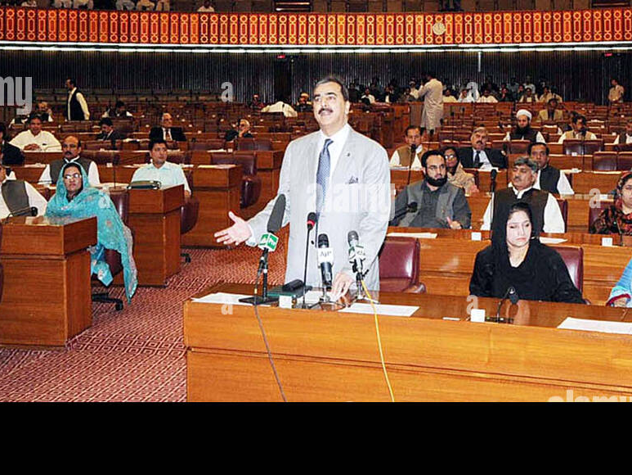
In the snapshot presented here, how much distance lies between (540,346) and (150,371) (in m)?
2.79

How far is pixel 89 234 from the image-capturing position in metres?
6.38

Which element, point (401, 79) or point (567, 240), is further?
point (401, 79)

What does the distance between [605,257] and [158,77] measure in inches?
837

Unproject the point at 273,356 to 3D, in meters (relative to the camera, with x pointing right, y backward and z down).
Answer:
(-0.15, -3.54, 0.41)

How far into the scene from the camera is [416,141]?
1076 centimetres

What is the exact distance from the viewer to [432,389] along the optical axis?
3.36 m

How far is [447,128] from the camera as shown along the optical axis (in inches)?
607

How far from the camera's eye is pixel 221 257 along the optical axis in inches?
358

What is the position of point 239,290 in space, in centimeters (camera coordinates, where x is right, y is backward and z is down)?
(-29, -392, 20)

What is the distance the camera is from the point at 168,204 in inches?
316

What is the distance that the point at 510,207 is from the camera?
14.7 feet

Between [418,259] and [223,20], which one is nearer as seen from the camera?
[418,259]

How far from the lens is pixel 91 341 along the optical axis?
6226 millimetres

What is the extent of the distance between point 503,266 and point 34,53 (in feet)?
72.0

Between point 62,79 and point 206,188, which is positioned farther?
point 62,79

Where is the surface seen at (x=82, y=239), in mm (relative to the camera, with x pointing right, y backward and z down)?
(-1422, -6290, 12)

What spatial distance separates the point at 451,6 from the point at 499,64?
2.75 m

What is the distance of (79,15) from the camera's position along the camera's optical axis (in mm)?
22375

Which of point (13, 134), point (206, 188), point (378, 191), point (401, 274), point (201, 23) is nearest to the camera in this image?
point (378, 191)

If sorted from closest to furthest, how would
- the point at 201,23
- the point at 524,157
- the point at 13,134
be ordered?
the point at 524,157 < the point at 13,134 < the point at 201,23

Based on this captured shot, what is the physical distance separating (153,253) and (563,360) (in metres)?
5.16

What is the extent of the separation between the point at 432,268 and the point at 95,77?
20.6 metres
